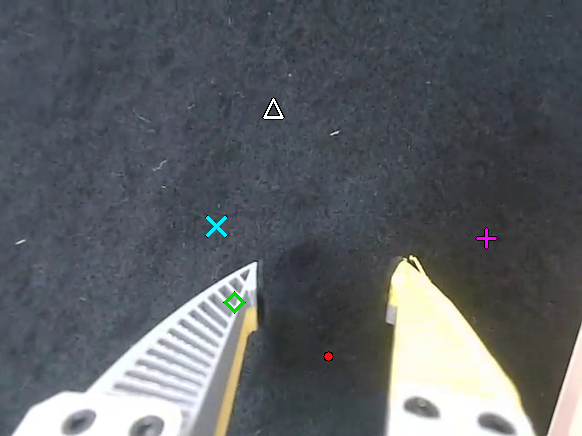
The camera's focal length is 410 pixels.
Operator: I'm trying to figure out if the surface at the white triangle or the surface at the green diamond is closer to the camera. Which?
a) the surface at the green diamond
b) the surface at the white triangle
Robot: a
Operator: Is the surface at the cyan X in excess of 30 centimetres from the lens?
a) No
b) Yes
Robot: a
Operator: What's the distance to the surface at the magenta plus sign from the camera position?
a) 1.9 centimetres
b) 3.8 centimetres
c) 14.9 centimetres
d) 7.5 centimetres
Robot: c
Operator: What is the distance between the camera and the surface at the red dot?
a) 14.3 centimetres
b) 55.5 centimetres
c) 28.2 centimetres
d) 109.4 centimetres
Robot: a
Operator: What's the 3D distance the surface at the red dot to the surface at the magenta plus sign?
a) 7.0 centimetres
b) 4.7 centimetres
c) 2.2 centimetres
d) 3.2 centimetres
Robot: a
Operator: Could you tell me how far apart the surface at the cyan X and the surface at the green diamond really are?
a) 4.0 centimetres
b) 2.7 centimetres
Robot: a
